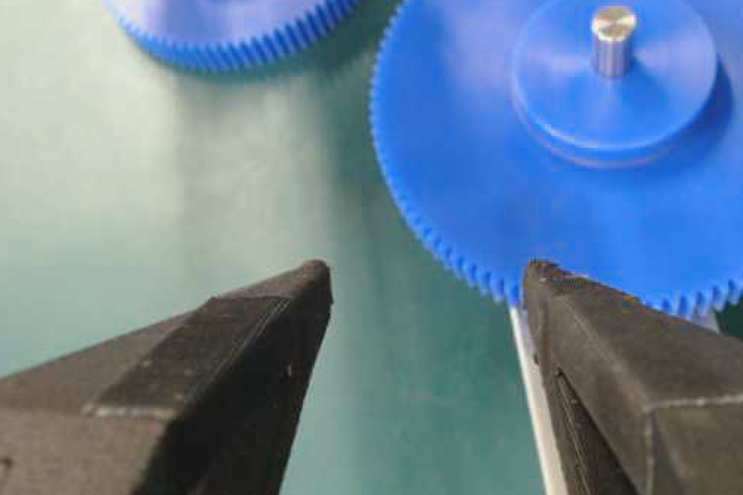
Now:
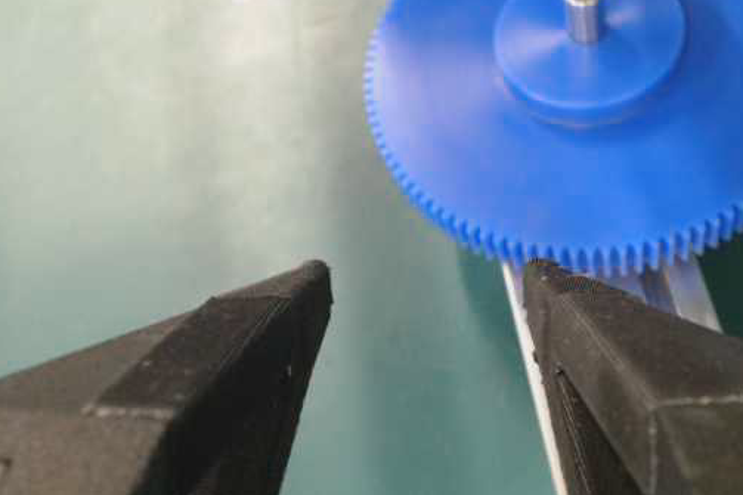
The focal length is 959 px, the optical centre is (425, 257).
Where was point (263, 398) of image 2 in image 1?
on the gripper
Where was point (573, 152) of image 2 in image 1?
[590, 195]
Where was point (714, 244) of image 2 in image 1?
[734, 301]
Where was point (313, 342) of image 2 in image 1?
on the gripper
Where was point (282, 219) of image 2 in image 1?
[274, 229]
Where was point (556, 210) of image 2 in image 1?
[568, 257]
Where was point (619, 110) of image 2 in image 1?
[642, 153]
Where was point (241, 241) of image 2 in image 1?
[229, 251]
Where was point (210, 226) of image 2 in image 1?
[197, 232]
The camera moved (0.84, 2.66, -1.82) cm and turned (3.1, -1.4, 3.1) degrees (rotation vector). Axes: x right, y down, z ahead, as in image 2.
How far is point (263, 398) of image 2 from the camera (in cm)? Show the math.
In image 1: it moves with the camera, so can't triangulate
Depth: about 12.5 cm
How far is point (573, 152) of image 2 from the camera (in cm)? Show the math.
In image 1: (590, 195)
Lens distortion: small
Without the rotation = (590, 195) rotated by (-3.1, 1.4, -3.1) degrees = (612, 237)
Shift in y = 237 - 152 = 85 px
Pixels from centre = 237 - 257 = -20 px
Depth = (focal length * move down - pixels from centre * move ahead) / shift = (959 * 2.66 - (-20) * (-1.82)) / 85 = (2550.94 - 36.4) / 85 = 2514.54 / 85 = 29.6 cm
